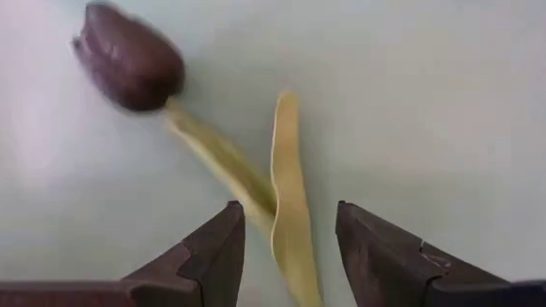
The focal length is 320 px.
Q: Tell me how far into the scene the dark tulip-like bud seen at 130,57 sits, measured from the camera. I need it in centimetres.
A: 12.5cm
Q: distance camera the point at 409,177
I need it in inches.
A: 5.4in
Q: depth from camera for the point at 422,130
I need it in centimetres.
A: 13.6cm
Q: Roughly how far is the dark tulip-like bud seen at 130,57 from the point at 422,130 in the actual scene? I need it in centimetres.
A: 12.4cm
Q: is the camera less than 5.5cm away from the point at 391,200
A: No
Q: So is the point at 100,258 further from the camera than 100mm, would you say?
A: Yes
